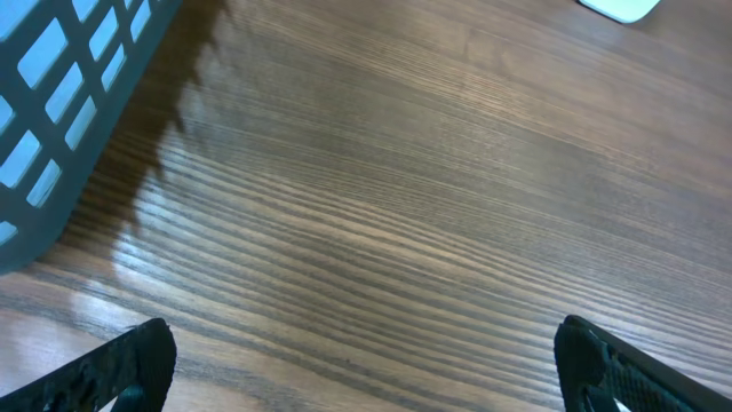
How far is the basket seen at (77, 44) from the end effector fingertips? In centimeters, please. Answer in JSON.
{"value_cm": 16.6}
